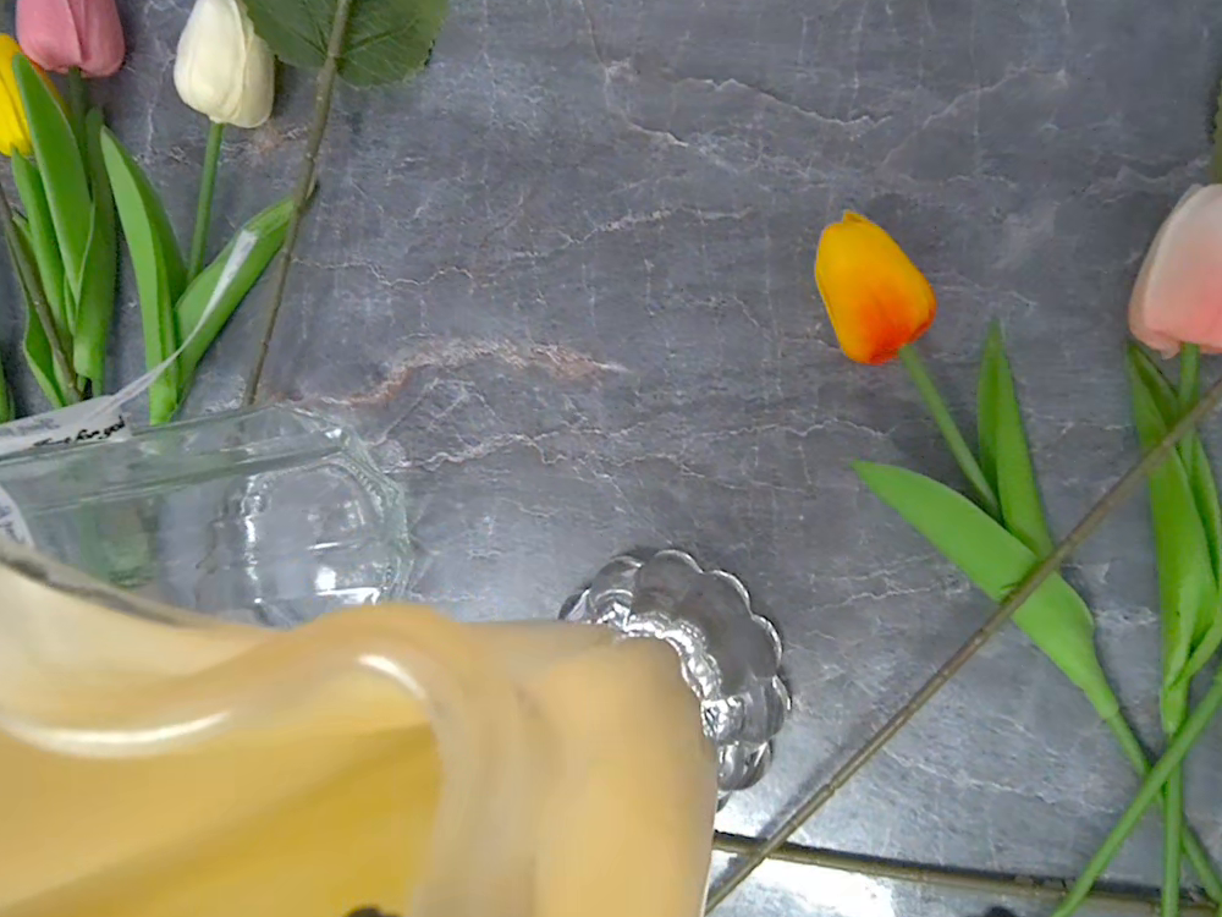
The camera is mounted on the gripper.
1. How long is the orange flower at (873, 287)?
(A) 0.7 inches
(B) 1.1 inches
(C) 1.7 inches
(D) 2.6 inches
C
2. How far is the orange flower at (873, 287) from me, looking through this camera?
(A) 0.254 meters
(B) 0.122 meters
A
